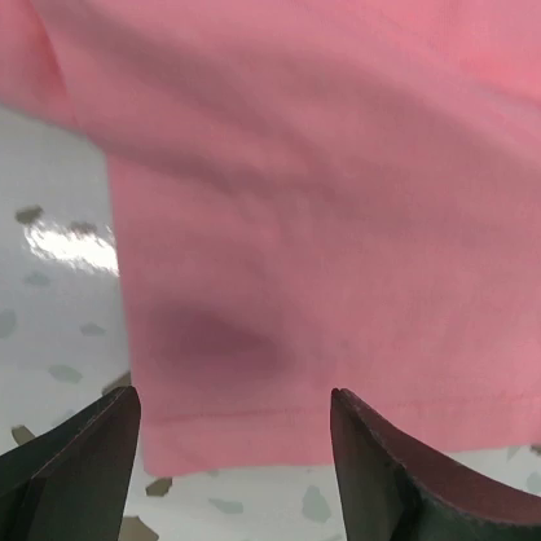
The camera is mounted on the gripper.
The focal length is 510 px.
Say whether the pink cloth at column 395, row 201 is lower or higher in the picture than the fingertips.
higher
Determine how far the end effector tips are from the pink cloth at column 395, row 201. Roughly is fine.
3in
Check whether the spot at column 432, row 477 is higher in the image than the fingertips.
no
